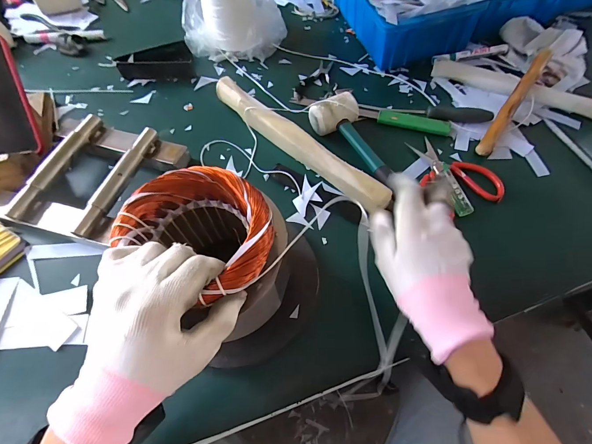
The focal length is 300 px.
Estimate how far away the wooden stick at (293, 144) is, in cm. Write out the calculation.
Edge pixels: (216, 84), (387, 207)
Real size ≈ 31.8 cm
Size in the image = √((387 - 216)² + (207 - 84)²) = 211 px
Distance from the camera = focal length × real size / size in the image = 300 × 31.8 / 211 = 45.2 cm
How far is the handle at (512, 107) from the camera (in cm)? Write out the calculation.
Edge pixels: (548, 48), (480, 156)
Real size ≈ 20.9 cm
Size in the image = √((548 - 480)² + (156 - 48)²) = 128 px
Distance from the camera = focal length × real size / size in the image = 300 × 20.9 / 128 = 49.0 cm
